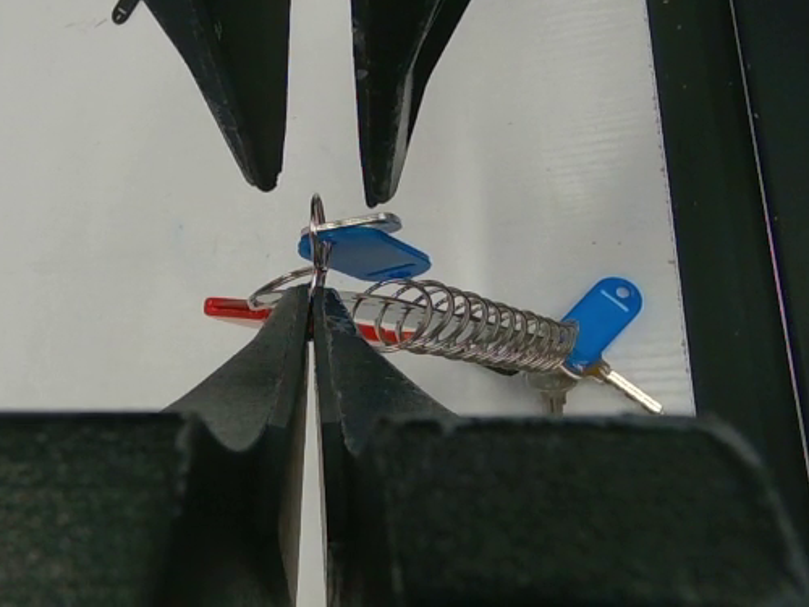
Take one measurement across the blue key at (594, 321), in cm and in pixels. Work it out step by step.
Real size ~ 2.1 cm
Edge pixels: (576, 306), (614, 338)
Apparent size = sqrt((614 - 576)**2 + (338 - 306)**2) = 50 px
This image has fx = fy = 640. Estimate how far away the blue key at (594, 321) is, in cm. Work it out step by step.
Distance = focal length * real size / apparent size = 640 * 2.1 / 50 = 26.9 cm
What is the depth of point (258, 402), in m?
0.082
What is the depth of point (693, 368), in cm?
27.5
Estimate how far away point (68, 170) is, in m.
0.516
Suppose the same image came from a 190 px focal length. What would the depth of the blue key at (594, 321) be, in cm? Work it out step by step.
Distance = focal length * real size / apparent size = 190 * 2.1 / 50 = 8.0 cm
